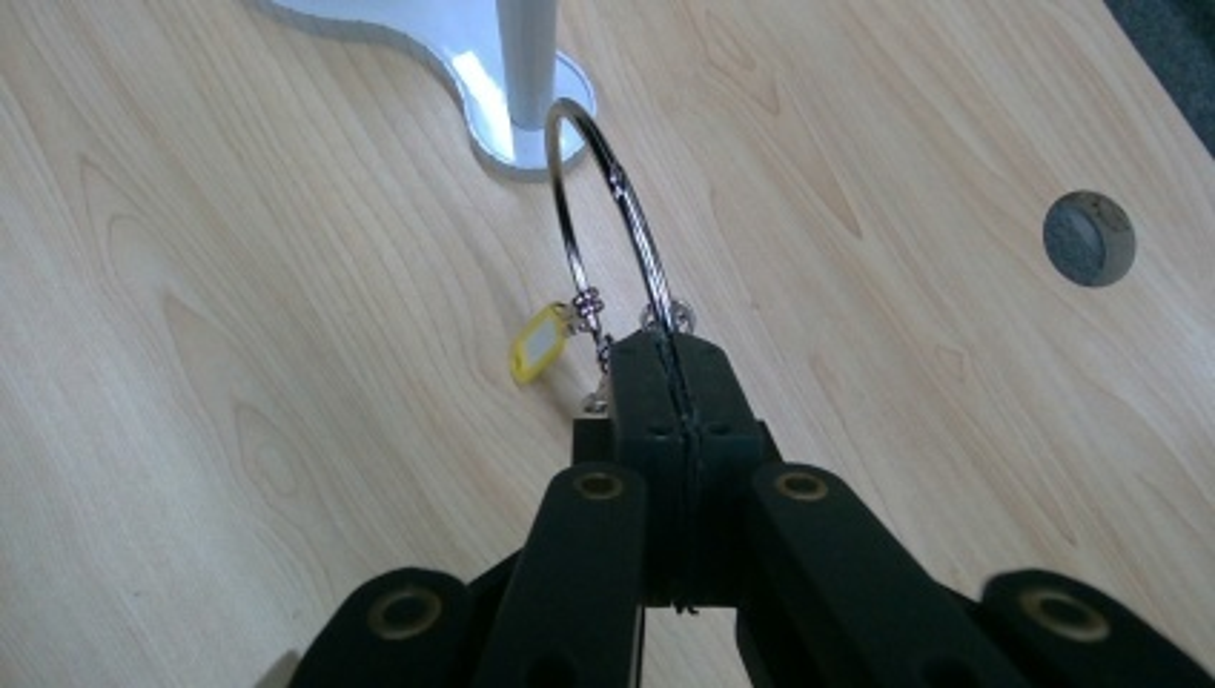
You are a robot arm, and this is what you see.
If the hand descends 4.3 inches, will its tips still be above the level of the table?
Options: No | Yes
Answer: Yes
